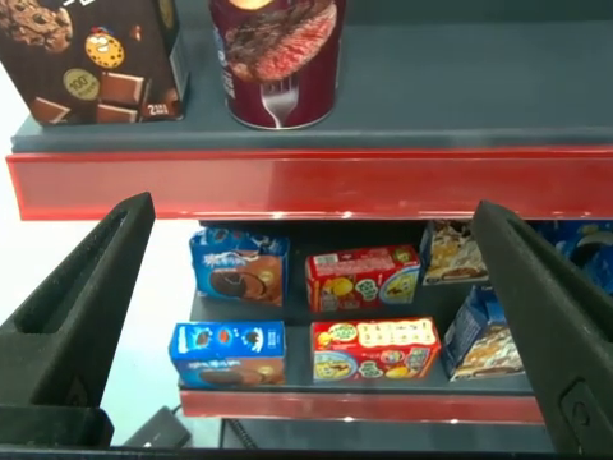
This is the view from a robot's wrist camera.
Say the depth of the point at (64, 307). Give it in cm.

8.4 cm

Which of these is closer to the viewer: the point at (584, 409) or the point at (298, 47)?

the point at (584, 409)

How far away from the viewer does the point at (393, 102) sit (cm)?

25.1 cm

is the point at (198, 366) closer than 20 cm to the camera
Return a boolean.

false

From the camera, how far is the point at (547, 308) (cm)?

9.6 cm

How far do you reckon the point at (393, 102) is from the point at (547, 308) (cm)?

18.1 cm

